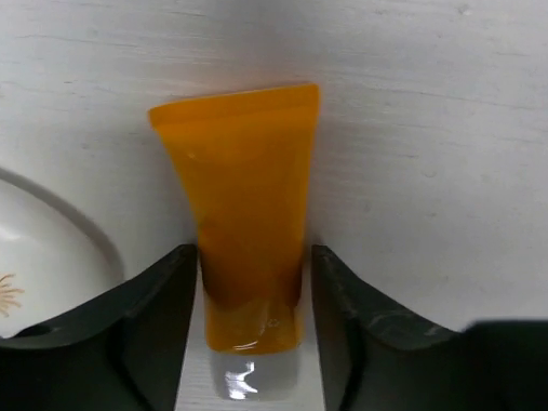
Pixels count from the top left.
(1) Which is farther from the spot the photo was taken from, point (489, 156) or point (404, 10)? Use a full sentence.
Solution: Between point (404, 10) and point (489, 156), the one that lies farther from the camera is point (489, 156).
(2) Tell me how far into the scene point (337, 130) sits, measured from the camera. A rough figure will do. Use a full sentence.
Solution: The camera depth at point (337, 130) is 0.13m.
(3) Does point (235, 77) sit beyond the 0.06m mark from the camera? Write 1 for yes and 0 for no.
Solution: 1
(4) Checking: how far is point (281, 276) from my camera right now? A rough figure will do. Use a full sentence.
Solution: Point (281, 276) lies at roughly 0.14m from the camera.
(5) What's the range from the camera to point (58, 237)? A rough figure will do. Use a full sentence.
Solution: Looking through the camera, point (58, 237) is about 0.13m away.
